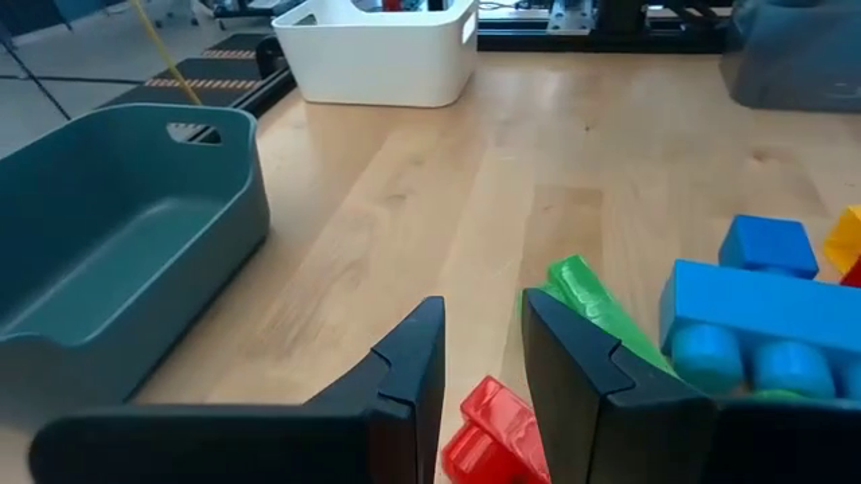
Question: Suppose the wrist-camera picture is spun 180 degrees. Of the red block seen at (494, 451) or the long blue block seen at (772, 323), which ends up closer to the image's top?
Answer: the red block

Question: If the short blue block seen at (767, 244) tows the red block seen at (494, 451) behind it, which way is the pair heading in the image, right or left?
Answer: right

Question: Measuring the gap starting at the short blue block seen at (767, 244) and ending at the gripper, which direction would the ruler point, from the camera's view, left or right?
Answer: left

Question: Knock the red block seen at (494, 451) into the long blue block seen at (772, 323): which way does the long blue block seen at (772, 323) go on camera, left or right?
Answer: right

